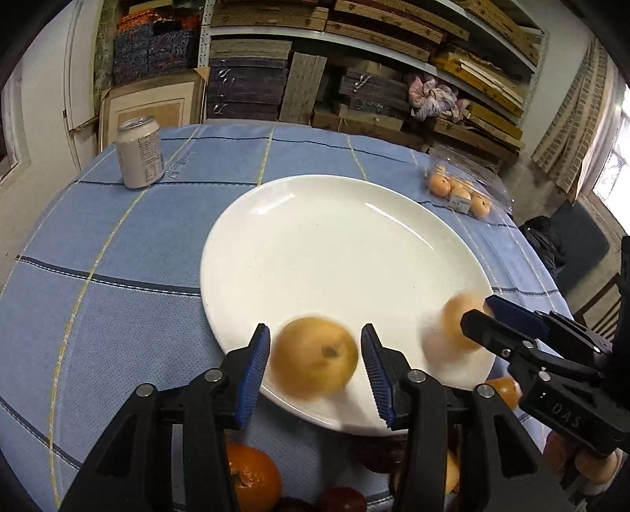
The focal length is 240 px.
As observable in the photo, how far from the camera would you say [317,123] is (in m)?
1.097

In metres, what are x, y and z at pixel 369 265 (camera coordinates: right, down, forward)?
(0.050, -0.002, 0.227)

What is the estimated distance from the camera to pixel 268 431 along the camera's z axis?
125 millimetres

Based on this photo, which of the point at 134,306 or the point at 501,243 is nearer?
the point at 134,306

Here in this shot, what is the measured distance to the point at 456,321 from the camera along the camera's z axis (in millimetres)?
154

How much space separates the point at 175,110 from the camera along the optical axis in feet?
2.709

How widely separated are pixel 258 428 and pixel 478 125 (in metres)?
1.552

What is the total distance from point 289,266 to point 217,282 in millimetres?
70

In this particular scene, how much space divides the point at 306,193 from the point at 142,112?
3.985ft

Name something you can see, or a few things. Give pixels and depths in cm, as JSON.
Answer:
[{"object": "blue checked tablecloth", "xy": [118, 244], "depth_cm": 18.9}, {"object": "round tan-yellow fruit", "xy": [315, 362], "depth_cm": 10.0}, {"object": "wide white ceramic plate", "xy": [335, 244], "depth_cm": 23.7}]

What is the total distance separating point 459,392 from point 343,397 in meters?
0.078

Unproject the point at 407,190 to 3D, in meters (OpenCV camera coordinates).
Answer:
(0.150, -0.127, 0.363)

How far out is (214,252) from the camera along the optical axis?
0.163m

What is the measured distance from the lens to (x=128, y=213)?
0.220 metres

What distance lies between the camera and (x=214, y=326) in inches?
4.93

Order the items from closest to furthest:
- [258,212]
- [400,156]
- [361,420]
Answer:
1. [361,420]
2. [258,212]
3. [400,156]

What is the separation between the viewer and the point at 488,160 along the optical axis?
115.6 centimetres

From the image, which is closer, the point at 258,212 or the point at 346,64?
the point at 258,212
